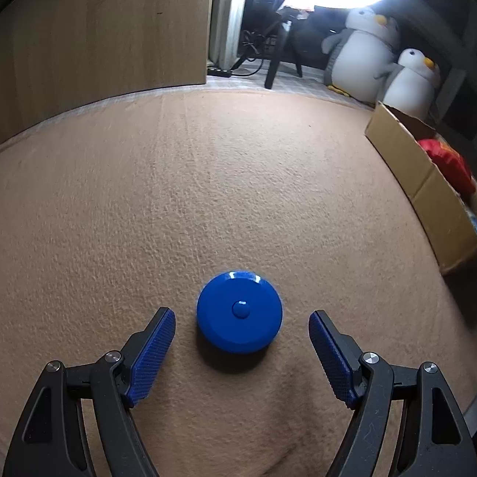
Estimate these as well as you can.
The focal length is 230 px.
Compared with the blue round lid, which side is the cardboard box located at 394,133 on in the image, left or right?
Answer:
right
I need to know whether the blue round lid is too wide for fingers that open to 20mm. Is it? True or false?
Answer:
True
vertically in the picture, does the cardboard box located at 394,133 go down or up to reach the blue round lid?
Answer:
down
would the cardboard box located at 394,133 travel farther from the camera or closer to it on its way to the blue round lid?
Answer:
closer
